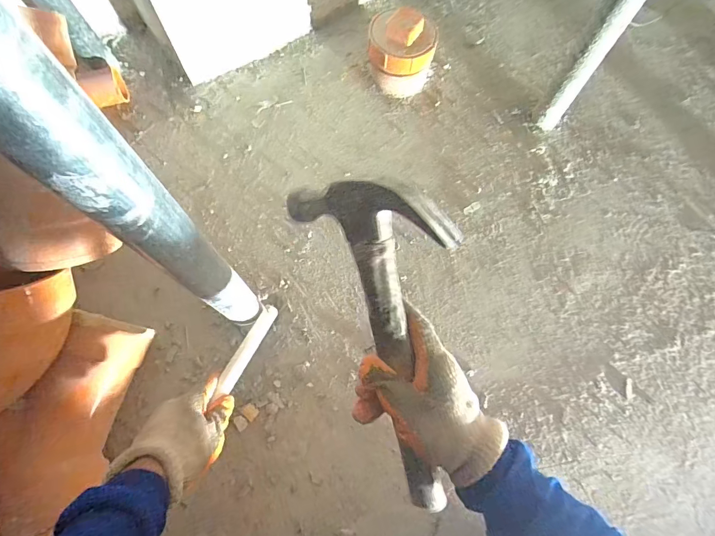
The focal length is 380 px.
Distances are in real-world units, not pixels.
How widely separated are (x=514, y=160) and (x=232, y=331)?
572mm

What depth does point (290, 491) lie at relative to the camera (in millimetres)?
526

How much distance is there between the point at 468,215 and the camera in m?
0.658

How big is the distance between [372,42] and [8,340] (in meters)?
0.663

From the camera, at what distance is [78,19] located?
614mm

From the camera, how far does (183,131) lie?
0.692 meters

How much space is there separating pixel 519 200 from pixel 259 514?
63.8cm

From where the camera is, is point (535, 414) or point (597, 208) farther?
point (597, 208)

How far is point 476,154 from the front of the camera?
0.697 m

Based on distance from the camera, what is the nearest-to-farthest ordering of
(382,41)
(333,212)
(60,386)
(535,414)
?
(333,212), (60,386), (535,414), (382,41)

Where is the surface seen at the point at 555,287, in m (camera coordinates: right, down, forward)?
(0.326, 0.032, 0.630)

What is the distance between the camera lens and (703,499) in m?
0.540

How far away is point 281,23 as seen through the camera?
28.77 inches

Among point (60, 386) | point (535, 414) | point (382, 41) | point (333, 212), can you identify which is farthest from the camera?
point (382, 41)

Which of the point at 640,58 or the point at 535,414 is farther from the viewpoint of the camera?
the point at 640,58

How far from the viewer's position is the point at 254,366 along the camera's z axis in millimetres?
574

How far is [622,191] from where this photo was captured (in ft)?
2.248

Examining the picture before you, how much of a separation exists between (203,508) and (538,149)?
78.9cm

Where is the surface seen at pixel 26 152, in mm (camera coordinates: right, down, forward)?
(-145, -51, 167)

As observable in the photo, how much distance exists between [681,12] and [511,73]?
0.404 meters

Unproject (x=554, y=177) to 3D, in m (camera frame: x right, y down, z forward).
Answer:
(0.353, -0.163, 0.684)

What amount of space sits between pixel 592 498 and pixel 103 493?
597 millimetres

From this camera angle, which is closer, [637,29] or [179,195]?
[179,195]
